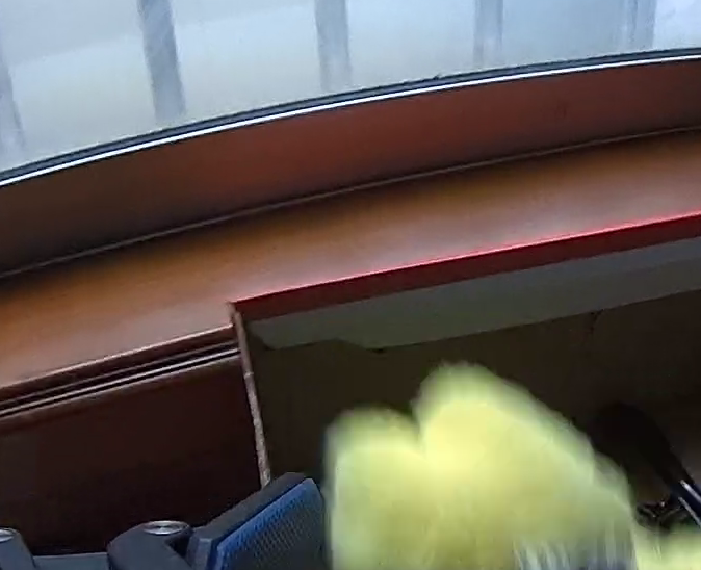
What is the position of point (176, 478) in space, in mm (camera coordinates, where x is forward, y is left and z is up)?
(336, 80, -84)

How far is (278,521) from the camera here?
12.3 centimetres

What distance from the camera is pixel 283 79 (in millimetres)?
469

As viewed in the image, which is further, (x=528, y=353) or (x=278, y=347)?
(x=528, y=353)

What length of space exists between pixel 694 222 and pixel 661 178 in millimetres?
85

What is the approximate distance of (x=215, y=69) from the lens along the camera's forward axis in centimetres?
45.6

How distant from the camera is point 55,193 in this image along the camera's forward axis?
0.373 m

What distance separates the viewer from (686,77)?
1.415ft

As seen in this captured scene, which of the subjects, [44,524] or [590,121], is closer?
[44,524]

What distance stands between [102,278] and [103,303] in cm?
2.2

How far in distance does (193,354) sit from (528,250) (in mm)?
141

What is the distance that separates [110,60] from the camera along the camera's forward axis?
43.8 centimetres

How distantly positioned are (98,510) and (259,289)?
125 mm

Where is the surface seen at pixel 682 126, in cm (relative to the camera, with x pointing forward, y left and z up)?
(44.8, -20.3, 10.1)

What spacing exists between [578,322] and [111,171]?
237 millimetres

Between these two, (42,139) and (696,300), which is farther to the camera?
(42,139)

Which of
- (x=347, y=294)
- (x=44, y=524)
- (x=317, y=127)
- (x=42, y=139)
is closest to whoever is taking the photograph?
(x=347, y=294)

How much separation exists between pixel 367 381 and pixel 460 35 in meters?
0.257

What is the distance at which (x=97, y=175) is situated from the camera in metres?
0.377

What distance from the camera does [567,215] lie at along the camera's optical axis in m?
0.367

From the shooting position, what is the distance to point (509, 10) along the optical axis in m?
0.470

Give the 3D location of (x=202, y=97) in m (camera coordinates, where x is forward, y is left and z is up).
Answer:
(0.463, 0.094, 0.112)

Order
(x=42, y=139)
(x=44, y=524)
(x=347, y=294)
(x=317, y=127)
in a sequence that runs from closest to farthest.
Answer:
(x=347, y=294) < (x=44, y=524) < (x=317, y=127) < (x=42, y=139)
